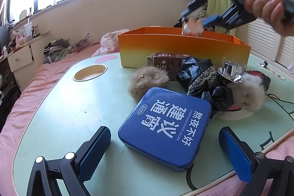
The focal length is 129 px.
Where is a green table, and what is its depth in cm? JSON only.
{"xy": [71, 118], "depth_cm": 12.9}
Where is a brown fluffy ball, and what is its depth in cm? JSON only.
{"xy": [147, 81], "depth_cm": 14.6}
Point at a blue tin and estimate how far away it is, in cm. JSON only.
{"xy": [171, 118], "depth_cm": 10.0}
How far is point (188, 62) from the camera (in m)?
0.157
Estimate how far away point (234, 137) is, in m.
0.085
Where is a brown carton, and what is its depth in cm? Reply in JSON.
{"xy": [167, 62], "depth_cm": 18.9}
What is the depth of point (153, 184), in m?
0.078
